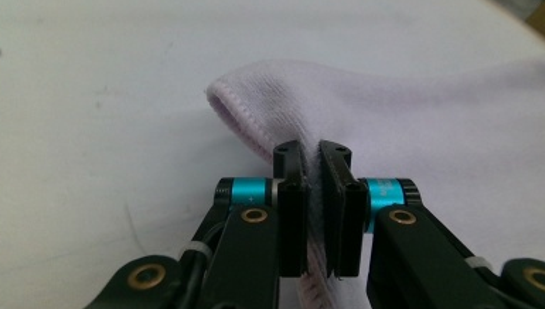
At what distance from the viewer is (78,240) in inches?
4.44

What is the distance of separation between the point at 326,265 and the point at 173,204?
71 mm

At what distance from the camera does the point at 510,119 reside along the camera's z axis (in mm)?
236

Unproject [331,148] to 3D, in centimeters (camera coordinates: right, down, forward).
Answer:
(2.0, -0.2, 10.5)

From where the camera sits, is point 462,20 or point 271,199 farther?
point 462,20

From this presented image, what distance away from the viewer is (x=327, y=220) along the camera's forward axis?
0.091 metres

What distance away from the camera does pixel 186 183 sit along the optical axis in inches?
5.40

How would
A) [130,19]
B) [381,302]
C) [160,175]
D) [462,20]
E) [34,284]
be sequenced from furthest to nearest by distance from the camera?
[462,20] → [130,19] → [160,175] → [34,284] → [381,302]

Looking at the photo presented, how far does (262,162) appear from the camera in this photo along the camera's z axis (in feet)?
0.501

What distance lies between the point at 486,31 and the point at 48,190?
42.9 cm

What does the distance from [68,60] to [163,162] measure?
3.23 inches

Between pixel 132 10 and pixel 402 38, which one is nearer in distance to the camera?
pixel 132 10

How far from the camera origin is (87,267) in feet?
0.356

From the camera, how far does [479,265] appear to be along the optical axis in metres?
0.061

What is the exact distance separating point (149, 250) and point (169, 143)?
0.169 ft

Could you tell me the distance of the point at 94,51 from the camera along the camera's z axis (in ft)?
0.563

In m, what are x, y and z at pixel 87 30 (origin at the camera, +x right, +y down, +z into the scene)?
(-0.109, -0.073, 0.181)

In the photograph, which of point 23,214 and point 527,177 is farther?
point 527,177

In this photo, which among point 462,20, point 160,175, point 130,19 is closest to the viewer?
point 160,175

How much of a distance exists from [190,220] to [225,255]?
0.073 meters

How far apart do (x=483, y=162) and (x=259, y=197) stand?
18.1 centimetres

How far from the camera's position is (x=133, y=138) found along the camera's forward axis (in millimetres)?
144

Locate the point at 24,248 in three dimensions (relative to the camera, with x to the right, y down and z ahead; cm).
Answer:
(-8.5, 3.2, 10.7)
